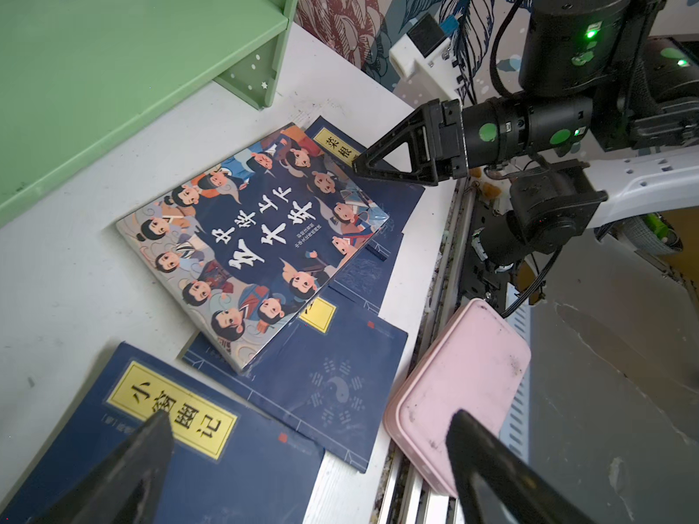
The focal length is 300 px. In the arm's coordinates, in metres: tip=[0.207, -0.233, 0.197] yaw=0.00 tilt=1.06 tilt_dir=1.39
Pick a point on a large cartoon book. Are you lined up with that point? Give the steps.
Large cartoon book: pixel (245, 241)
Where the gripper would land if lowered vertically: (238, 444)
Error right in the image ≈ -0.015 m, after correcting for the viewing angle (in raw pixels, the point is right of the landing spot)
Error up in the image ≈ 0.163 m
Image right, in the arm's axes = (cos(yaw), sin(yaw)) = (cos(0.00), sin(0.00)) = (1.000, 0.000)
Image up, in the arm's axes = (-sin(yaw), cos(yaw)) = (0.000, 1.000)
Move = error right × image right + error up × image up = -0.015 × (1.000, 0.000) + 0.163 × (0.000, 1.000) = (-0.015, 0.163) m
Target = tip + move = (0.207, -0.233) + (-0.015, 0.163) = (0.192, -0.070) m
Length of the move = √((-0.015)² + 0.163²) = 0.164 m
Lined up (within 0.02 m)? 0.164 ≥ 0.02, so no
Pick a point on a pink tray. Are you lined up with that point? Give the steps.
Pink tray: pixel (469, 372)
Where the gripper would land if lowered vertically: (238, 444)
Error right in the image ≈ 0.234 m
Error up in the image ≈ 0.062 m
Image right, in the arm's axes = (cos(yaw), sin(yaw)) = (cos(0.00), sin(0.00)) = (1.000, 0.000)
Image up, in the arm's axes = (-sin(yaw), cos(yaw)) = (0.000, 1.000)
Move = error right × image right + error up × image up = 0.234 × (1.000, 0.000) + 0.062 × (0.000, 1.000) = (0.234, 0.062) m
Target = tip + move = (0.207, -0.233) + (0.234, 0.062) = (0.441, -0.171) m
Length of the move = √(0.234² + 0.062²) = 0.242 m
Lined up (within 0.02 m)? 0.242 ≥ 0.02, so no
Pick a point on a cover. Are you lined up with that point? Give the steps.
Cover: pixel (320, 377)
Where the gripper would land if lowered vertically: (238, 444)
Error right in the image ≈ 0.072 m
Error up in the image ≈ 0.051 m
Image right, in the arm's axes = (cos(yaw), sin(yaw)) = (cos(0.00), sin(0.00)) = (1.000, 0.000)
Image up, in the arm's axes = (-sin(yaw), cos(yaw)) = (0.000, 1.000)
Move = error right × image right + error up × image up = 0.072 × (1.000, 0.000) + 0.051 × (0.000, 1.000) = (0.072, 0.051) m
Target = tip + move = (0.207, -0.233) + (0.072, 0.051) = (0.279, -0.182) m
Length of the move = √(0.072² + 0.051²) = 0.088 m
Lined up (within 0.02 m)? 0.088 ≥ 0.02, so no
